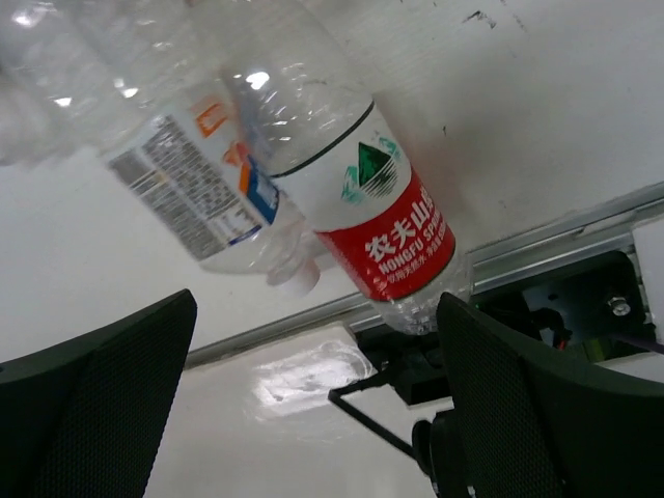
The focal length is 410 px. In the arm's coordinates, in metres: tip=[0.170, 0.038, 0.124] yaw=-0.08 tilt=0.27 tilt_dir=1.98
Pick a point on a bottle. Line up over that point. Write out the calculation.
Bottle: at (322, 139)
Spot straight below the gripper: (334, 220)
Gap right in the image ≈ -0.006 m
Gap up in the image ≈ 0.038 m
Image right, in the arm's axes = (cos(yaw), sin(yaw)) = (cos(-0.08), sin(-0.08)) = (0.997, -0.080)
Image up, in the arm's axes = (-sin(yaw), cos(yaw)) = (0.080, 0.997)
Move = gap right × image right + gap up × image up = -0.006 × (0.997, -0.080) + 0.038 × (0.080, 0.997) = (-0.003, 0.038) m
New position = tip + move = (0.170, 0.038) + (-0.003, 0.038) = (0.167, 0.076) m
Length of the move = √((-0.003)² + 0.038²) = 0.038 m
Lined up to begin with (within 0.02 m)? 0.038 ≥ 0.02, so no
